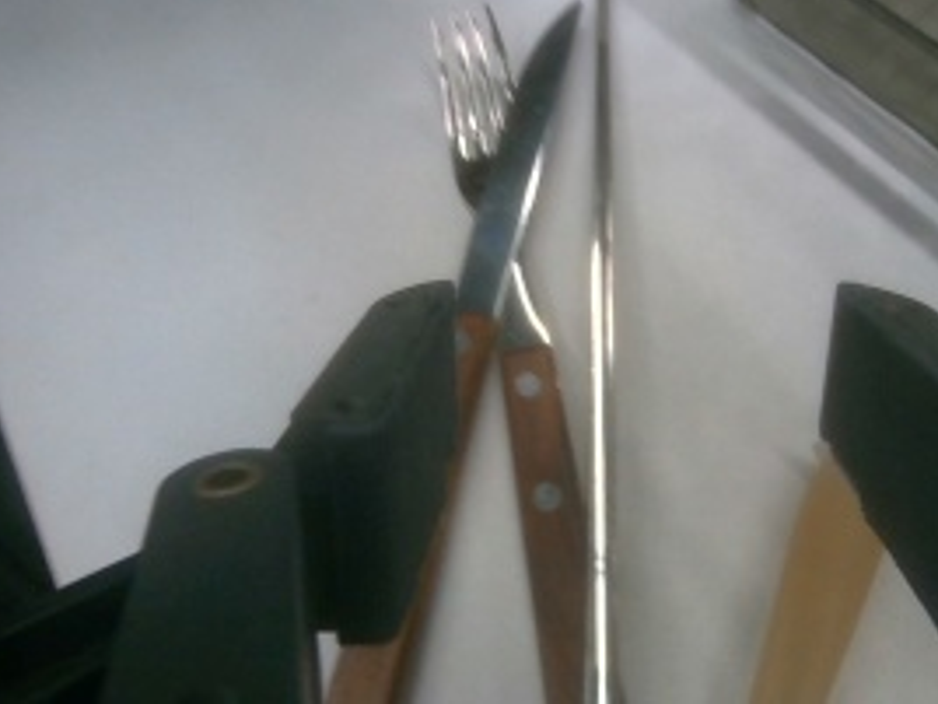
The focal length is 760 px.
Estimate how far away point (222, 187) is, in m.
0.233
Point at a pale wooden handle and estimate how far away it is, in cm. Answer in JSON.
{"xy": [834, 555], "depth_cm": 15.7}
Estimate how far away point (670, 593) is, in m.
0.165
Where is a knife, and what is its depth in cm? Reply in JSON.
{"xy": [376, 663], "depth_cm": 15.7}
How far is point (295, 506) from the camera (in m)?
0.063
